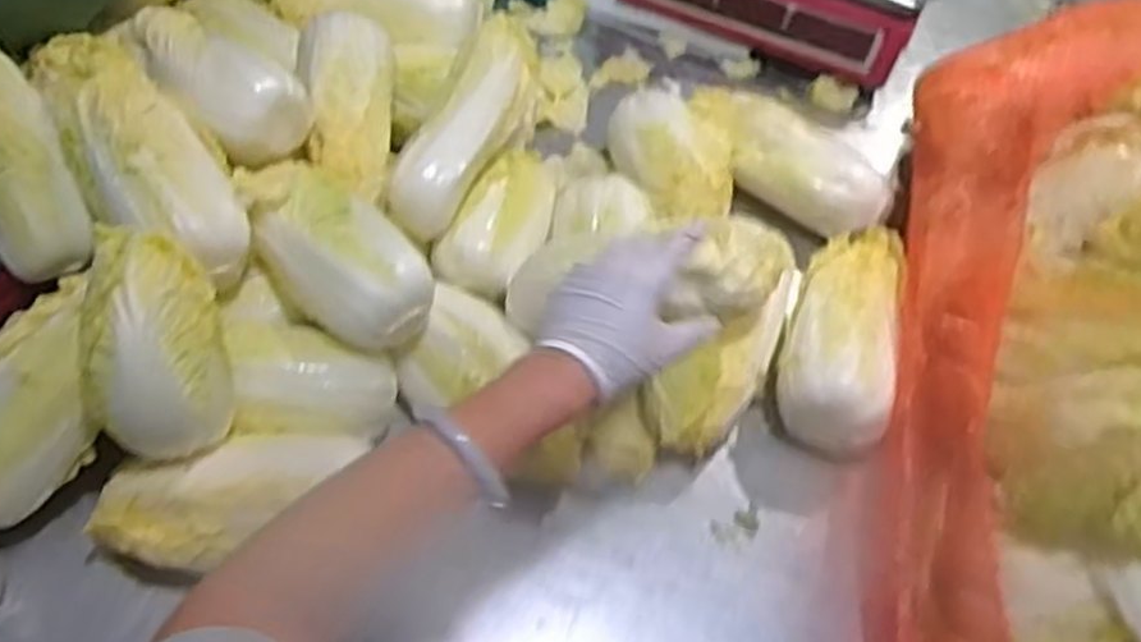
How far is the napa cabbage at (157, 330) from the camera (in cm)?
67.6
